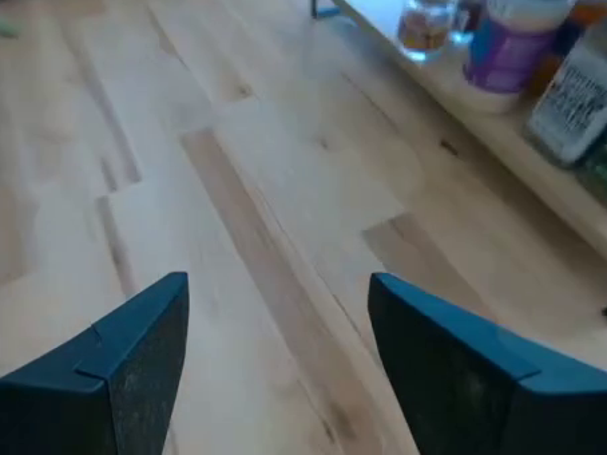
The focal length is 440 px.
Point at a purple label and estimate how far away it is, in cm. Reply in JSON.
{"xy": [507, 51], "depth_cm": 28.1}
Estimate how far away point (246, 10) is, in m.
0.51
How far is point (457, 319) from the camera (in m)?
0.08
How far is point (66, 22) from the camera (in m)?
0.52
